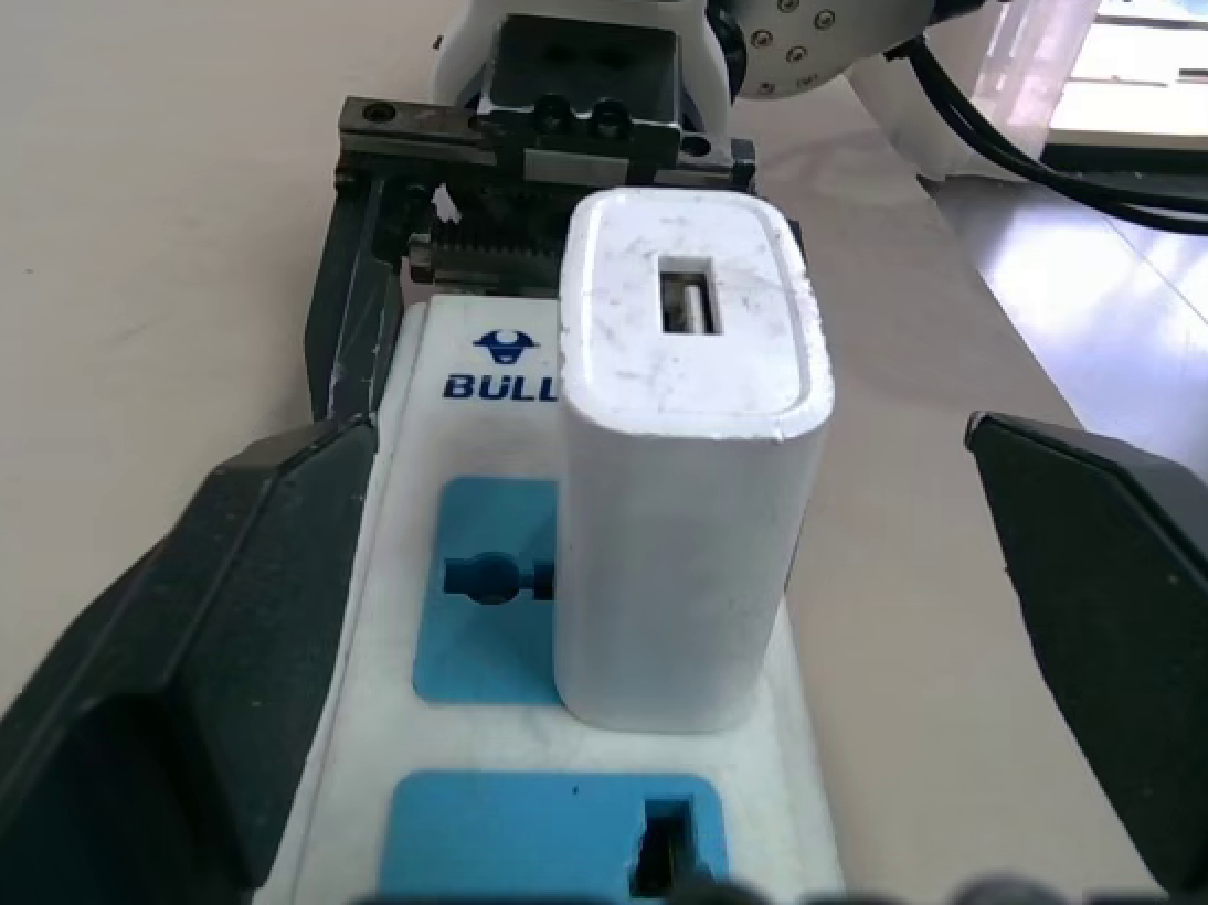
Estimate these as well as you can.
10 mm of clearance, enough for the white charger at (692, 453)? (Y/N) N
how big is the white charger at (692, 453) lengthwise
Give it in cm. around 6.7 cm
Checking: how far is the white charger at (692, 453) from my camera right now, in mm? I'd estimate 83 mm.
